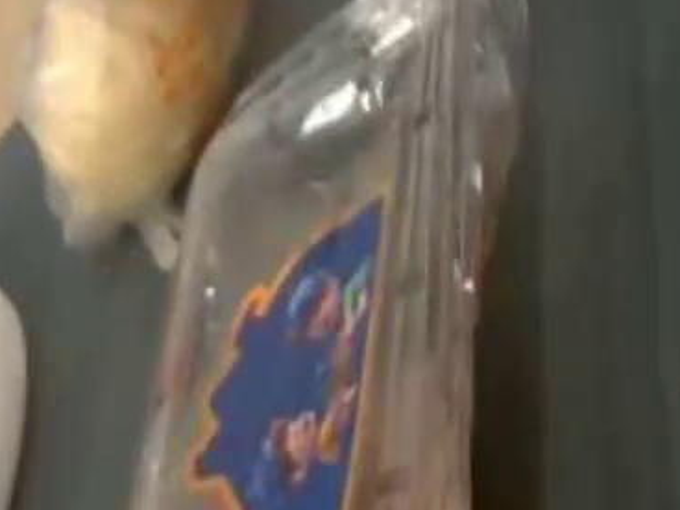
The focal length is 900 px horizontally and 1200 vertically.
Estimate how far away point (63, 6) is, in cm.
31.4
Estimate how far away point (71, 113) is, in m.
0.322
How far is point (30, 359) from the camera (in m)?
0.406
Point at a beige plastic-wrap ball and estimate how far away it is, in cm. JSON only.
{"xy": [137, 41], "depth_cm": 30.9}
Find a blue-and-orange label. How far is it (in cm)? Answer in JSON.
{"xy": [285, 401], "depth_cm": 20.5}
